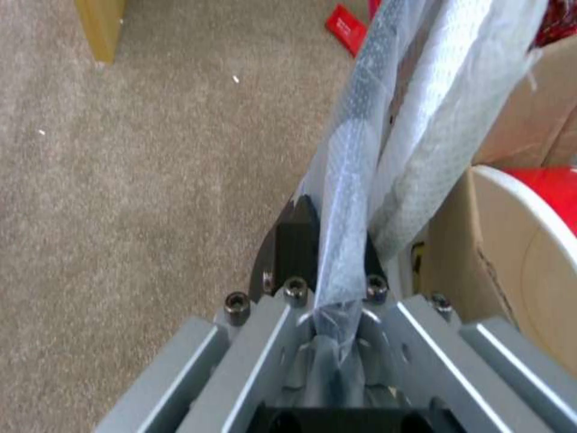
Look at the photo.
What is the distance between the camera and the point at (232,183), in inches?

Roughly 16.2 inches.

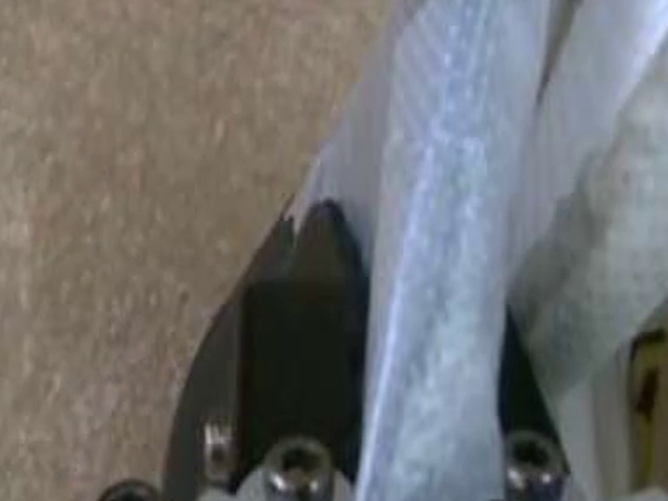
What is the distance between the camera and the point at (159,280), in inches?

Roughly 14.9 inches.

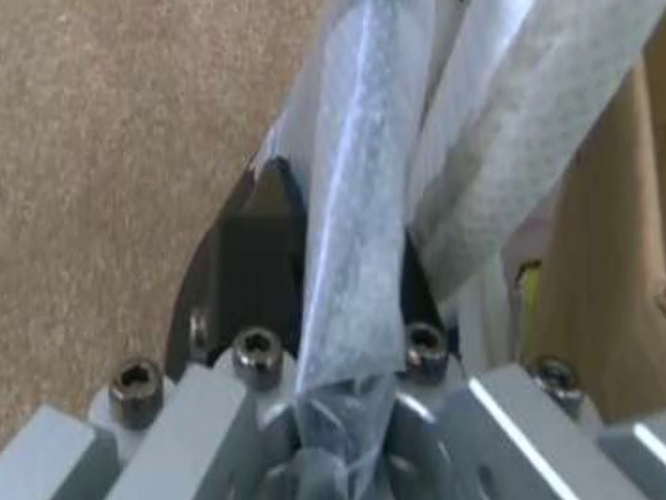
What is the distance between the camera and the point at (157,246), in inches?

Roughly 14.9 inches.

